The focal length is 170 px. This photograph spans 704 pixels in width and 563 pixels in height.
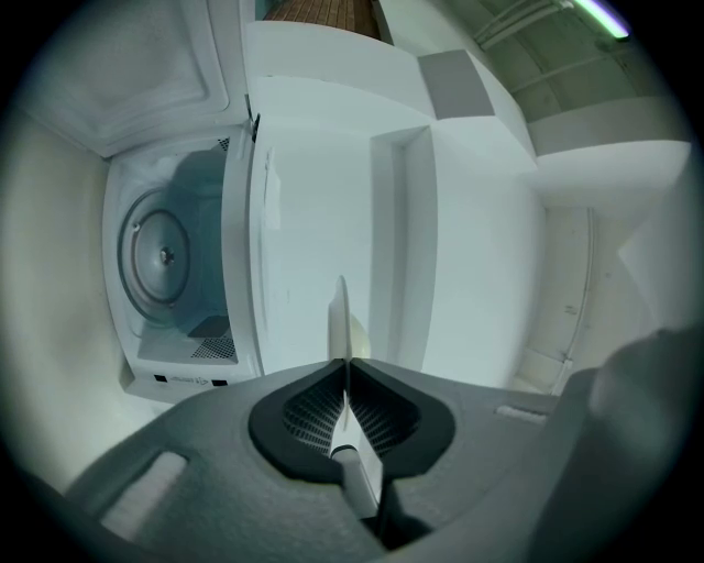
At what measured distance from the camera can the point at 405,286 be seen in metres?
0.653

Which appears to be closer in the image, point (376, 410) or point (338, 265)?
point (376, 410)

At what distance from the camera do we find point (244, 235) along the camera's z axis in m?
0.162

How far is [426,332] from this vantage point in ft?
1.771

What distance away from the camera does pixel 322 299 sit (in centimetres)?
55.8

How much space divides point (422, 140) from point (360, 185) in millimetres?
293

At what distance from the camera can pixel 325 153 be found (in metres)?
0.482

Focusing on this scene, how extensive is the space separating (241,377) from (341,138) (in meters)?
0.718

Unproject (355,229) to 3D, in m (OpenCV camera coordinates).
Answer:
(0.017, -0.171, 0.561)

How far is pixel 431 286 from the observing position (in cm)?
51.6

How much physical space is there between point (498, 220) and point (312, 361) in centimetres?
103.0

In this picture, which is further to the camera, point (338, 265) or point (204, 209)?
point (338, 265)

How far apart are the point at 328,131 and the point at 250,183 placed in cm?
52.0

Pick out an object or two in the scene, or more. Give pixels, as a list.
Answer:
- plate [339, 313]

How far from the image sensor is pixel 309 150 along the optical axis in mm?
464

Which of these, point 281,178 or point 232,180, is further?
point 281,178

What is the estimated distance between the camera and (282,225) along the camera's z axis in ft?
1.572

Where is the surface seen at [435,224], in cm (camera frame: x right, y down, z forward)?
(26.8, -17.2, 48.3)
